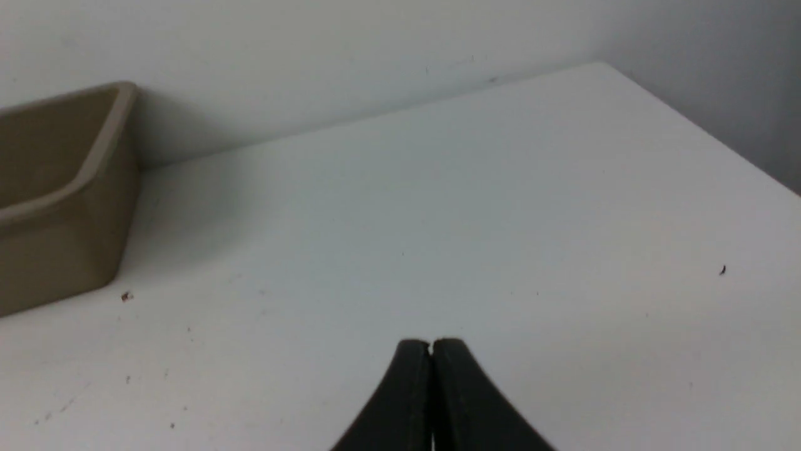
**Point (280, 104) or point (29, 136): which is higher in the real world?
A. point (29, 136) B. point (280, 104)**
A

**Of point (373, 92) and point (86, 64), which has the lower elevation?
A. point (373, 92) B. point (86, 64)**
A

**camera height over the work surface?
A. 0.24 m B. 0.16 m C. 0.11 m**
A

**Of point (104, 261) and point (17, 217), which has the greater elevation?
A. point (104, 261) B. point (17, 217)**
B

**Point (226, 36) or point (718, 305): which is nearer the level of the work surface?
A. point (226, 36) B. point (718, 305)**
B

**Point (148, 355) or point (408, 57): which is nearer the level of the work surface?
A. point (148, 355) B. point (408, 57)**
A

